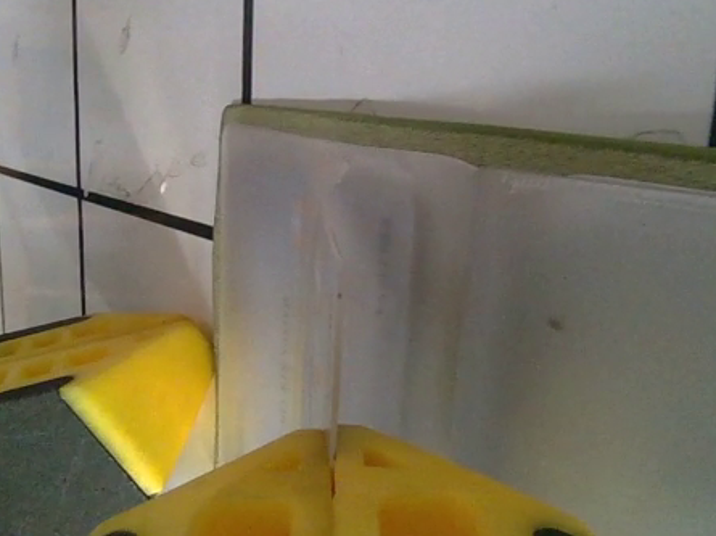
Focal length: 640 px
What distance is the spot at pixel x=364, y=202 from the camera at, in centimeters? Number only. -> 10.6
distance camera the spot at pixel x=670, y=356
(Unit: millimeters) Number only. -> 78
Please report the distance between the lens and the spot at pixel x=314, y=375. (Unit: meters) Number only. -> 0.129
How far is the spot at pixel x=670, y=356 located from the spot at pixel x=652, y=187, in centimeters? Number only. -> 2.0
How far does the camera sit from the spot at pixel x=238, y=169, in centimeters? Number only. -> 14.2
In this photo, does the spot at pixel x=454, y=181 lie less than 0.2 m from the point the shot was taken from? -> yes
